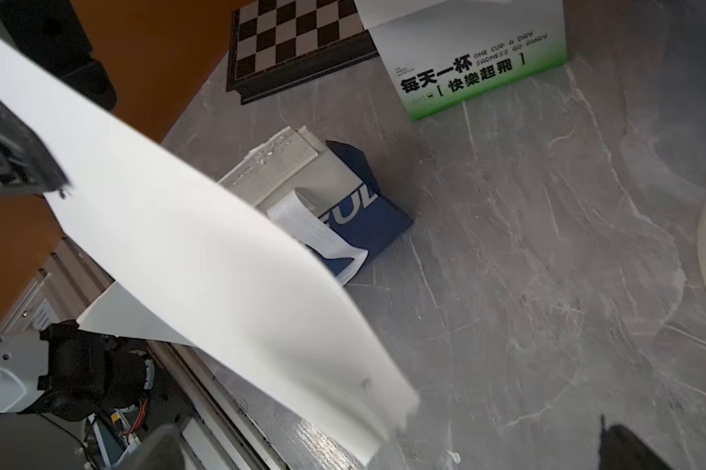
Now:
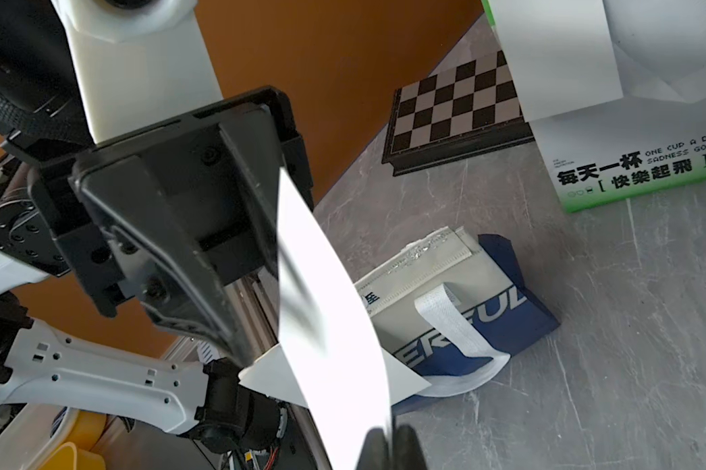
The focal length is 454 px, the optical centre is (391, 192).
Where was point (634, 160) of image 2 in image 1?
[465, 63]
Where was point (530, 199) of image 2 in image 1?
[379, 112]
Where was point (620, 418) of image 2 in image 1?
[467, 290]
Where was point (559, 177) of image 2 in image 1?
[403, 85]
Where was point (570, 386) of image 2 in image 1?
[426, 273]
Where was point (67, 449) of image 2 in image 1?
out of view
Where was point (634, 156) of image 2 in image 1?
[465, 59]
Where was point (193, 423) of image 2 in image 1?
[37, 395]
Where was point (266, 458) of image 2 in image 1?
[136, 412]
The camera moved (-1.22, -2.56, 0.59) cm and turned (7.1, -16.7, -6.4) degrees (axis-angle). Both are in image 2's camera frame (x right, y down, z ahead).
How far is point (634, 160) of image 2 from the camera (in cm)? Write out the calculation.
Match in image 1: (465, 63)
Lens distortion: small, but non-square pixels can throw off triangulation
Depth ≈ 47.6 cm
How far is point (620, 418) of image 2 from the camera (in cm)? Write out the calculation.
Match in image 1: (467, 290)
Lens distortion: small, but non-square pixels can throw off triangulation
Depth ≈ 42.3 cm
